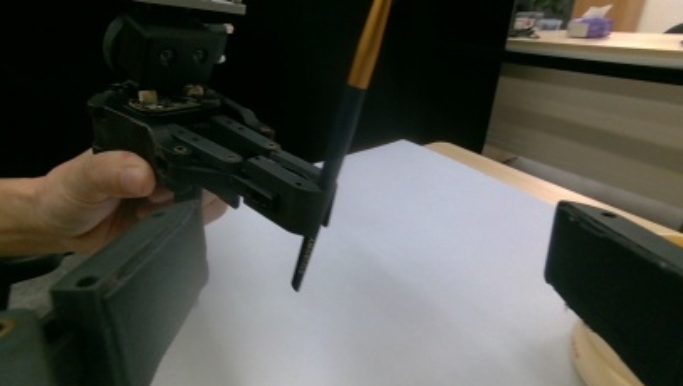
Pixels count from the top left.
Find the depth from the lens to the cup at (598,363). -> The depth is 23.4 centimetres.
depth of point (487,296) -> 33.0 centimetres from the camera.
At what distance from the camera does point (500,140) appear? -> Approximately 171.3 centimetres.
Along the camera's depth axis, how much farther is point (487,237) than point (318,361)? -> The gap is 13.2 centimetres.
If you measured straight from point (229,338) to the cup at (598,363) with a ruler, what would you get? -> Somewhere around 26.5 centimetres.
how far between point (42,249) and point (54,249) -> approx 1.1 centimetres
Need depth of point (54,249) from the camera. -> I'd say 24.0 centimetres.
